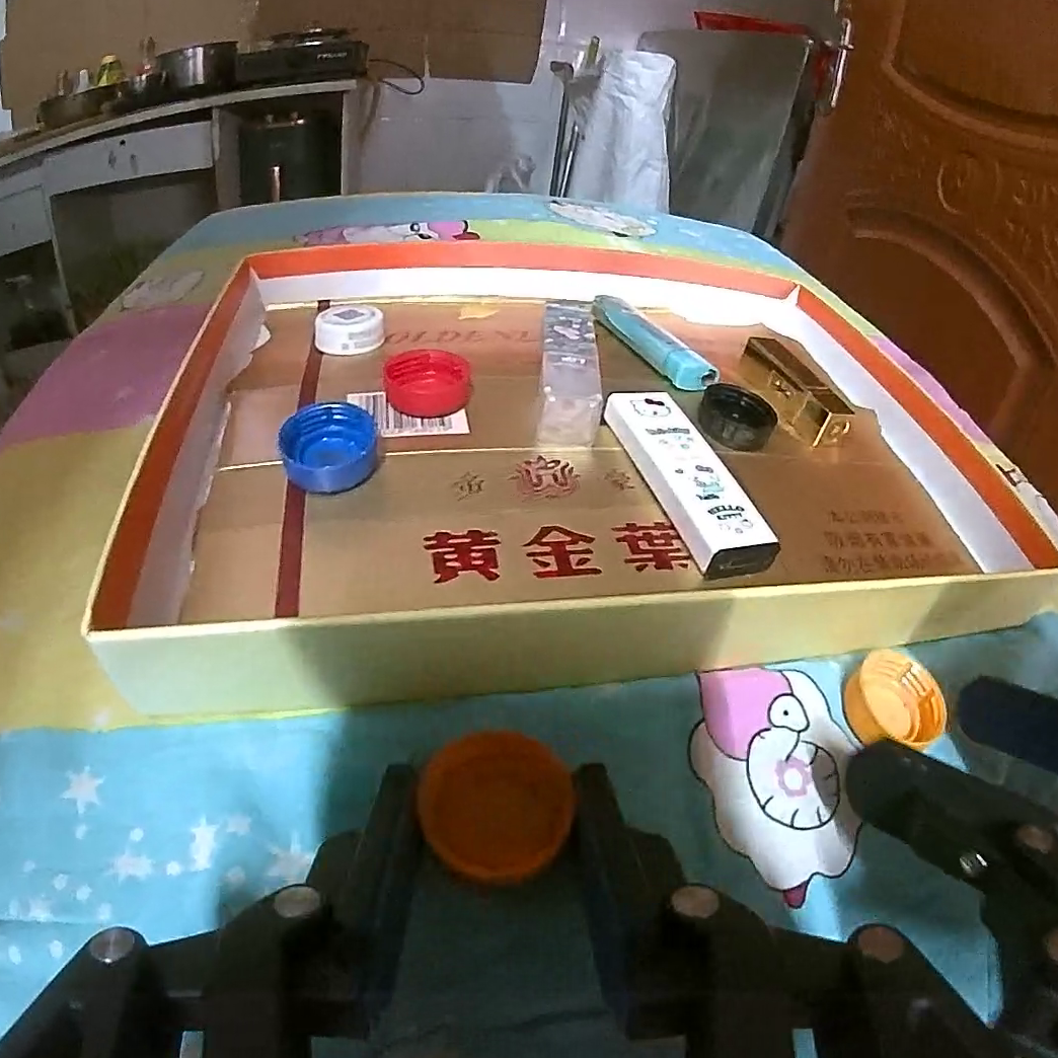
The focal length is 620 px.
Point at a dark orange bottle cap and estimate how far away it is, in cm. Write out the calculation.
Position in the image: (497, 807)
Endpoints: (481, 885), (507, 731)
Size in the image = √((507 - 481)² + (885 - 731)²) = 156 px
True size ≈ 3.0 cm
Distance from the camera = focal length × true size / size in the image = 620 × 3.0 / 156 = 11.9 cm
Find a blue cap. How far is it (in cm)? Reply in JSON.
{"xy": [329, 444], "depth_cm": 18.1}
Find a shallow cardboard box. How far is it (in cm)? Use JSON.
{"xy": [608, 650], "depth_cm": 13.4}
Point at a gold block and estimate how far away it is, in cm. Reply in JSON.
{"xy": [798, 391], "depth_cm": 22.5}
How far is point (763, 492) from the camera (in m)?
0.200
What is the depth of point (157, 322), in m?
0.262
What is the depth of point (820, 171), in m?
0.729
